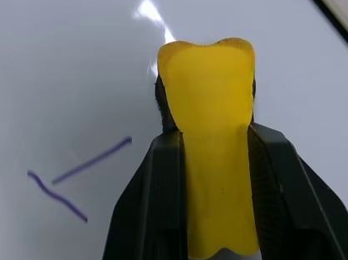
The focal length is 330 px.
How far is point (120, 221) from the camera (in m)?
0.07
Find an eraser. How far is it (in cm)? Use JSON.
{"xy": [208, 127], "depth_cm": 9.6}
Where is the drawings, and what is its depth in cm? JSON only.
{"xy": [93, 161], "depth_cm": 13.6}
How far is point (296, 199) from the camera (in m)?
0.07
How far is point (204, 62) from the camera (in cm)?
10.0
